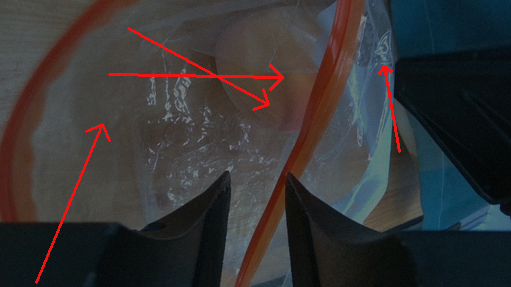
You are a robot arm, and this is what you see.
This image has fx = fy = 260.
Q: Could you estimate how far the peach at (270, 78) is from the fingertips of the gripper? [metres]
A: 0.066m
